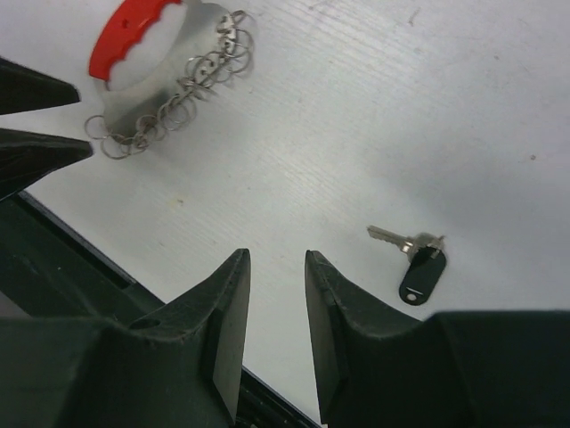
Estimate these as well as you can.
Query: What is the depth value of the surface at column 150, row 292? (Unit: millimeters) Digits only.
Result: 353
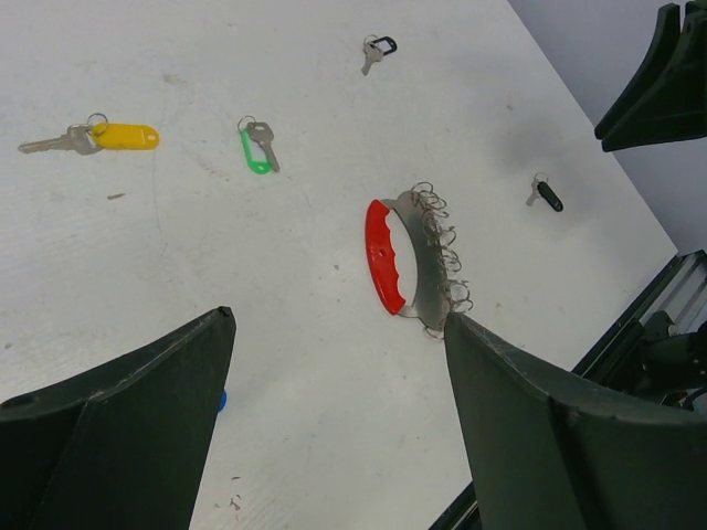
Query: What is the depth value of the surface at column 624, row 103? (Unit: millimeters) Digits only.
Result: 418
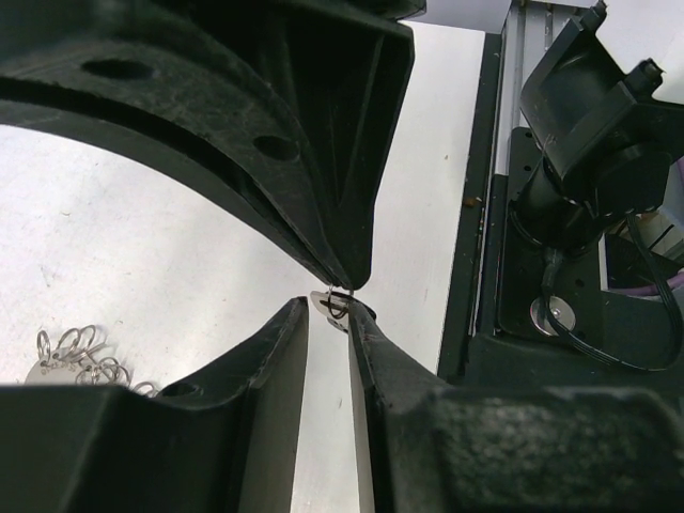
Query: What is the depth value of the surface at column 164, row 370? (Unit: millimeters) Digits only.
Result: 278
